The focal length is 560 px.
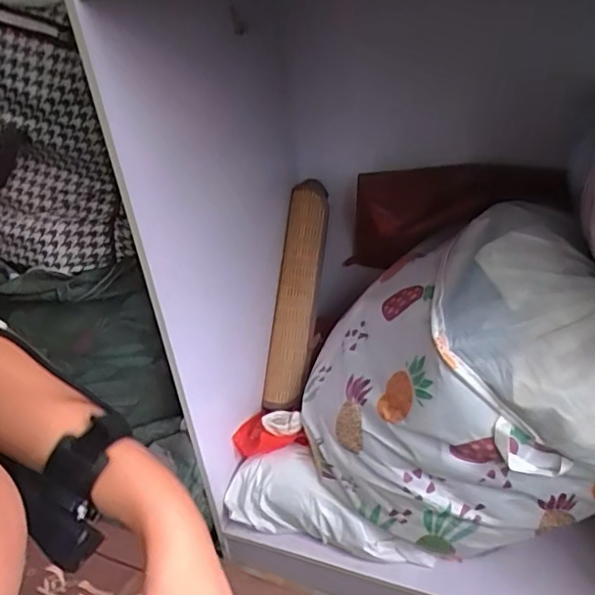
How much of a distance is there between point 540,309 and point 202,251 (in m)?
0.776

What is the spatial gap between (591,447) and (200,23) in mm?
1012

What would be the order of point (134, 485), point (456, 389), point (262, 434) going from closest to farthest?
point (134, 485)
point (456, 389)
point (262, 434)

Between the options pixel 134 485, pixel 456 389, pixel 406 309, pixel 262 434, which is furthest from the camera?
pixel 262 434

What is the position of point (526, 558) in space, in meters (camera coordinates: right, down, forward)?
(0.376, 0.430, 0.920)

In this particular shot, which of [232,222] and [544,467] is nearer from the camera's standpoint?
[544,467]

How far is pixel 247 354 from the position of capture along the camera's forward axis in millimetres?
1207

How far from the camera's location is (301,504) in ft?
3.317

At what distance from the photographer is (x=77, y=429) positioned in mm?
375

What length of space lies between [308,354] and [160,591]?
834 mm

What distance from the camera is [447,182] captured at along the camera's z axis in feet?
3.368

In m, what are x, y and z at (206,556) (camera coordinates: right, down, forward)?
(-0.060, 0.173, 0.373)

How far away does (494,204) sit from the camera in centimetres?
96.4

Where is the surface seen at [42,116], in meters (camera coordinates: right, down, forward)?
(-0.359, -0.254, 0.787)

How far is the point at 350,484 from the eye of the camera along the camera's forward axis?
947 millimetres

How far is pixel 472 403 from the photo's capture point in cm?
75.0

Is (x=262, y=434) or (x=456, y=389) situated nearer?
(x=456, y=389)

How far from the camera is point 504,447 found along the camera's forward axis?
0.767m

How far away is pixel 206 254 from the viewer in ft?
4.161

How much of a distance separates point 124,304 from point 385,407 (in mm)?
449

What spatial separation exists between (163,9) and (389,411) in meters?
0.921

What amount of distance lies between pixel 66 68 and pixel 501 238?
0.632m

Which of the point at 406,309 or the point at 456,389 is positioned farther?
the point at 406,309
